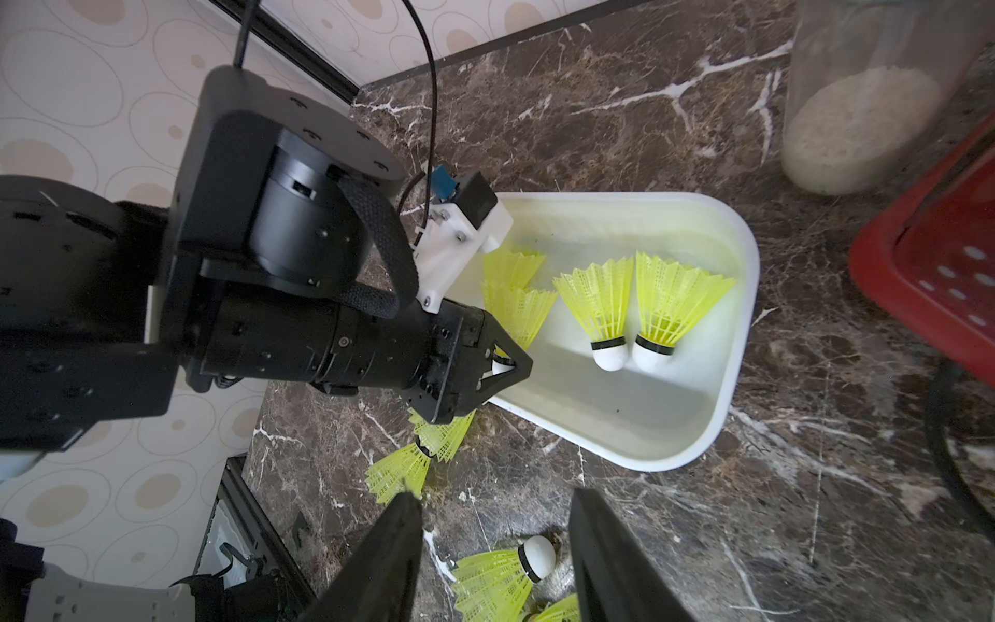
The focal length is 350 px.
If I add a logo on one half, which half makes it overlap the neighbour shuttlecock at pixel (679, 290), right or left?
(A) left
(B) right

(B)

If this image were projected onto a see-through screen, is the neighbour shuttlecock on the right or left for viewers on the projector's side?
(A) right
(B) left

(A)

